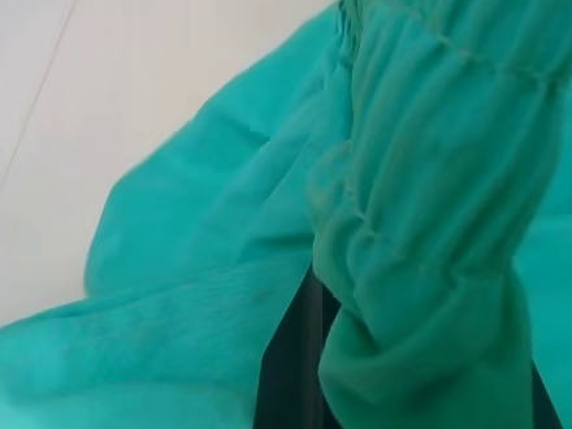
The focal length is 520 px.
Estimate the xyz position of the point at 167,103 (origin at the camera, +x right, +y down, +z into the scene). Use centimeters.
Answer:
(-6.5, -6.2, 29.1)

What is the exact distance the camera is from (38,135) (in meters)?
0.318

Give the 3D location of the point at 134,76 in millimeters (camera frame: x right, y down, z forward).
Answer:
(-90, -83, 314)

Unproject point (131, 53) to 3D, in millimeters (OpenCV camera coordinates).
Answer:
(-95, -100, 325)

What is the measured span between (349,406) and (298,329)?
0.036 feet

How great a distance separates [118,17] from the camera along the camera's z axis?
0.349 metres

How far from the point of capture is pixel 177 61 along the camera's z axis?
0.305m

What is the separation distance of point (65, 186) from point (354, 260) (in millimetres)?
260

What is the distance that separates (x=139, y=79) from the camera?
0.310m

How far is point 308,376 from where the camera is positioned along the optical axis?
62 millimetres

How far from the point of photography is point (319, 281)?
0.065 m

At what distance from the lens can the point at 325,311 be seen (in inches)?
2.52

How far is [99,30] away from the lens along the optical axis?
34.9 cm

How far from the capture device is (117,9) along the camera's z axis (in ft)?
1.162

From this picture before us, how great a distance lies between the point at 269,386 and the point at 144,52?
0.296m
